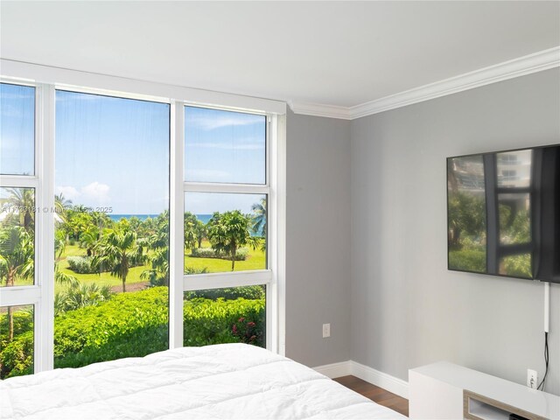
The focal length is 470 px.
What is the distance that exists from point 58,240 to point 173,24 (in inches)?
69.8

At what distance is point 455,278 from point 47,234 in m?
2.89

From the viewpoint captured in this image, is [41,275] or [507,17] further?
[41,275]

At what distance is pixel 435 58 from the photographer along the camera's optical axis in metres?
2.97

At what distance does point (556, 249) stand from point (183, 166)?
2628 millimetres

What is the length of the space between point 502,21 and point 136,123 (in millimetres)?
2544

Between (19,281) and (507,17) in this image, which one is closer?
(507,17)

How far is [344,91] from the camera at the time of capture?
12.3 ft

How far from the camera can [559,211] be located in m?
2.70

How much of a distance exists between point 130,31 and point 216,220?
1.78 m

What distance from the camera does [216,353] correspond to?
2.57m

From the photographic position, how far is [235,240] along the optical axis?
4.04 m

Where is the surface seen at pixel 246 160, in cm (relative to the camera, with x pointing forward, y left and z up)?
(408, 29, 43)

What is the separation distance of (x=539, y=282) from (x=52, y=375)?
2.78 m

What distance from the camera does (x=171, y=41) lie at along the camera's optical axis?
2.68m

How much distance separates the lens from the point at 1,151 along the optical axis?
3.12 metres

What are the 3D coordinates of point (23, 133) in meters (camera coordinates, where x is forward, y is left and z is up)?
(3.18, 1.73, 0.52)

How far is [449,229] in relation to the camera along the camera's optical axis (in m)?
3.40

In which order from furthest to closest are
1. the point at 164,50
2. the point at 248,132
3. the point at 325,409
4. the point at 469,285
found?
1. the point at 248,132
2. the point at 469,285
3. the point at 164,50
4. the point at 325,409

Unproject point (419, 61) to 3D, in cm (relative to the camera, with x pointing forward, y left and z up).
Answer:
(304, -90, 95)

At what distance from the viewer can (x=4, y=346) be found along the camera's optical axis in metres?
3.14

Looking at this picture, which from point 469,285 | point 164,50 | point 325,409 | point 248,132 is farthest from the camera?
point 248,132
